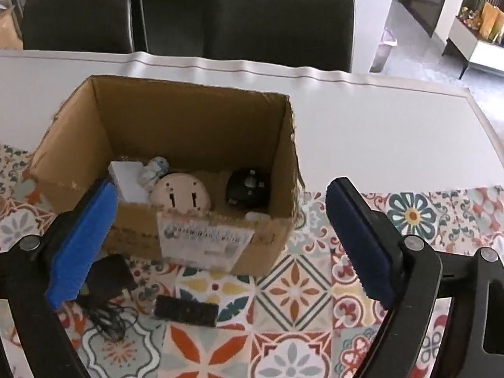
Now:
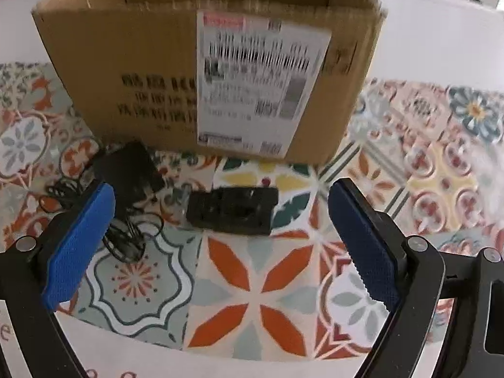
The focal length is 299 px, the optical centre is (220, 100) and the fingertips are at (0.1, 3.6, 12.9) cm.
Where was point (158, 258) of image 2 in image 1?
[135, 338]
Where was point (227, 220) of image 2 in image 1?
[183, 318]
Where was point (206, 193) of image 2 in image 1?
[169, 297]
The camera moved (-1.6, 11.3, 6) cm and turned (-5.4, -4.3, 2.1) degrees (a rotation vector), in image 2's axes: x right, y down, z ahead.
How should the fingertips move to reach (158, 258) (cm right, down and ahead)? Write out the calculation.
In image 1: (135, 338)
Lens distortion: too large to triangulate
Estimated depth ≈ 20.9 cm
Right of the camera ≈ -4.9 cm
Down from the camera ≈ 12.5 cm
Offset = (right, down, depth) - fingertips = (-4.9, 12.5, 20.9) - (0.1, 3.6, 12.9) = (-5.0, 8.9, 8.0) cm
If I closed now, would that point be between the fingertips? no
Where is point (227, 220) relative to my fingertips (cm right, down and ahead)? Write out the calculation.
In image 1: (183, 318)
Lens distortion: too large to triangulate
Estimated depth ≈ 20.8 cm
Right of the camera ≈ 0.5 cm
Down from the camera ≈ 8.9 cm
Offset = (right, down, depth) - fingertips = (0.5, 8.9, 20.8) - (0.1, 3.6, 12.9) = (0.4, 5.3, 7.9) cm
If I closed now, would that point be between the fingertips? no
